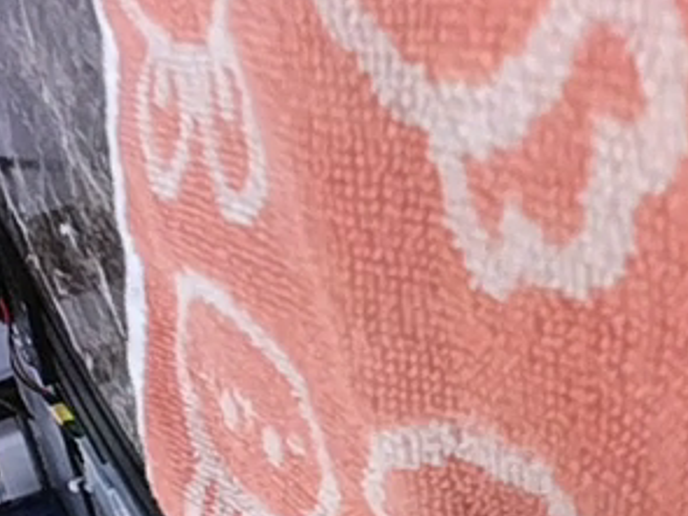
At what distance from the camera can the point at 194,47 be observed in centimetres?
11.1

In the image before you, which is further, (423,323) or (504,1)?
(423,323)

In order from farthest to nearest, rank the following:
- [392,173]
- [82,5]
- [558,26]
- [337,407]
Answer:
1. [82,5]
2. [337,407]
3. [392,173]
4. [558,26]

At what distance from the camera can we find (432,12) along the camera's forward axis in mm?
68

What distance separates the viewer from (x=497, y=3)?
61 mm

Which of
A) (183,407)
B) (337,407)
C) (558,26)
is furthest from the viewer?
(183,407)

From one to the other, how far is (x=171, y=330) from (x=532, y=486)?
0.295ft

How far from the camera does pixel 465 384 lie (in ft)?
0.260

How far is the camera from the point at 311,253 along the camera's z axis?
0.098 meters

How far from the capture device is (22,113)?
33.0cm

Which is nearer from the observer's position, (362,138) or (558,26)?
(558,26)

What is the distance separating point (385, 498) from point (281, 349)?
0.087 feet

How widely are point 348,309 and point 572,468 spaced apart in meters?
0.034

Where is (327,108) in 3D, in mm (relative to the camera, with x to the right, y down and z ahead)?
(-2, -16, 85)

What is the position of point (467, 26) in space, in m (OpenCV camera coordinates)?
(0.010, -0.019, 0.065)

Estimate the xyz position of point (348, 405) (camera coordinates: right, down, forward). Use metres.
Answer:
(0.000, 0.019, 0.101)

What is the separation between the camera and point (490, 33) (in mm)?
63

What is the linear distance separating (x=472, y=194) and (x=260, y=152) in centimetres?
4.0

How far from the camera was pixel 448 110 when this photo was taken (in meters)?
0.070

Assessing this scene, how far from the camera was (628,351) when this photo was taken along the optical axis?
0.198 ft

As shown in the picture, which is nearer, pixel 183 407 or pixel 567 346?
pixel 567 346

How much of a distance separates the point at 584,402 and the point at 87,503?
49.2 cm
